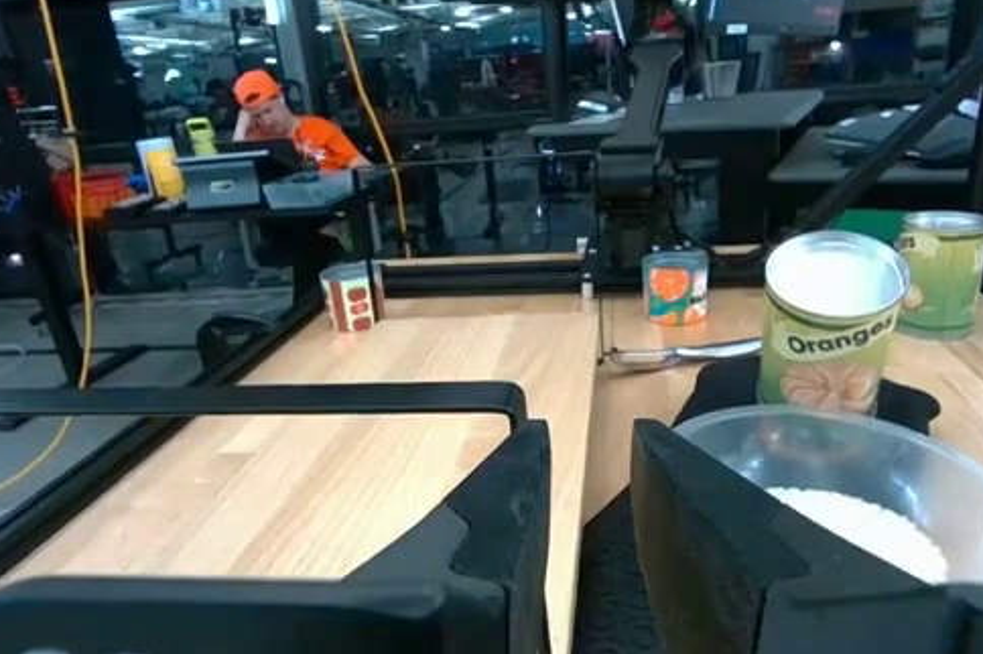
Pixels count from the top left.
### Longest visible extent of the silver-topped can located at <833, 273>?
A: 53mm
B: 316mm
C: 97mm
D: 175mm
C

